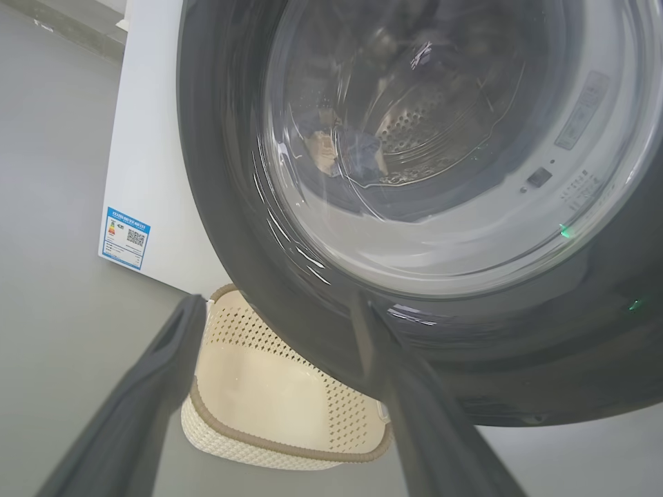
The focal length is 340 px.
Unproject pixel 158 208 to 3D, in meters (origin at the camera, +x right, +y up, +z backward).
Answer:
(-0.254, 0.060, -0.476)

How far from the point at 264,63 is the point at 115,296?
17.38 inches

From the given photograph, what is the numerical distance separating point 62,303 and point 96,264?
97 mm

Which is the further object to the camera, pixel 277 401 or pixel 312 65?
pixel 277 401

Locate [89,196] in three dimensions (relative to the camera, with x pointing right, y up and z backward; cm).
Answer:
(-50.2, 11.1, -64.9)

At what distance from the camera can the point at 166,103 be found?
38.9 cm

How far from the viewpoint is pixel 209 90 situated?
0.35 meters

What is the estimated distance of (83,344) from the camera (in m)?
0.45

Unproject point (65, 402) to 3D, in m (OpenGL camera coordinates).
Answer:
(-0.346, -0.202, -0.389)

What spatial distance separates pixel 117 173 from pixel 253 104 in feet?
0.76

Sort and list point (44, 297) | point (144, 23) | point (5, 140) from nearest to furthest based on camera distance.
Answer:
point (144, 23) → point (44, 297) → point (5, 140)

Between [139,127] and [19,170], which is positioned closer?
[139,127]

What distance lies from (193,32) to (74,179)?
0.53m

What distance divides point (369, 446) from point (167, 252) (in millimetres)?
425

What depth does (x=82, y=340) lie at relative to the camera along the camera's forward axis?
454mm

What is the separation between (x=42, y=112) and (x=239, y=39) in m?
0.76

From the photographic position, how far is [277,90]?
388 millimetres

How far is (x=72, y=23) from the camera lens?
38.04 inches

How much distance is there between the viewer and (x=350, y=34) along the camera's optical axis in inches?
14.51

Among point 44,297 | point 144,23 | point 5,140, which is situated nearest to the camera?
point 144,23

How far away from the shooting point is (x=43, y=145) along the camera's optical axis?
681mm

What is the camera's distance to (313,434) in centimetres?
54.8

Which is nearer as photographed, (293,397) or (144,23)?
(144,23)
